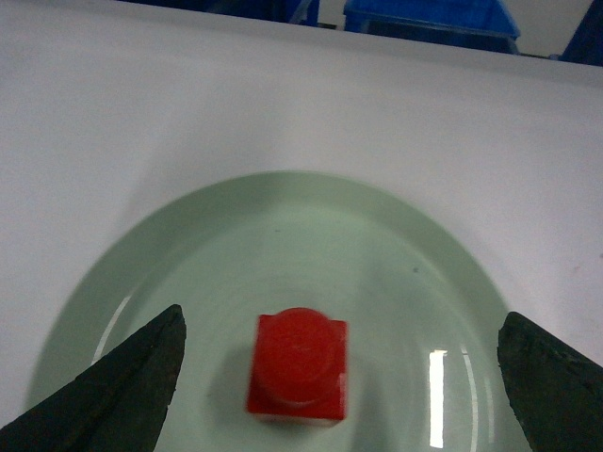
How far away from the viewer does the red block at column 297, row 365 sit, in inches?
4 inches.

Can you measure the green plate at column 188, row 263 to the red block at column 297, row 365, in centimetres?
9 centimetres.

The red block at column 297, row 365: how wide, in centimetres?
3 centimetres.

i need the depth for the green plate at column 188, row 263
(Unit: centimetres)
17 centimetres.

